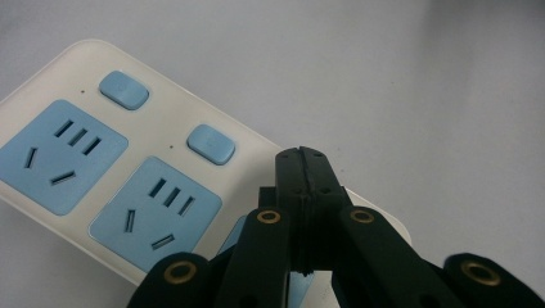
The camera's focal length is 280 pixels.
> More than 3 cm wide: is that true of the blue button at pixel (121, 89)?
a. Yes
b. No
b
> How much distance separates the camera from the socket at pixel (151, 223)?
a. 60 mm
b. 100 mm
b
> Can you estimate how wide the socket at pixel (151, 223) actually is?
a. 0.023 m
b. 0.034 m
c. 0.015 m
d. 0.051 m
b
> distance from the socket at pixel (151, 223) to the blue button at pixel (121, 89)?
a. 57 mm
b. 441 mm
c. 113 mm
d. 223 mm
a
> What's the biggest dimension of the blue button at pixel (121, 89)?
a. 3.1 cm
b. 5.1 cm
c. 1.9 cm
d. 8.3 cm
c
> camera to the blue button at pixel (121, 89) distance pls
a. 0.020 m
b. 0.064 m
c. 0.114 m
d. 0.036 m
c
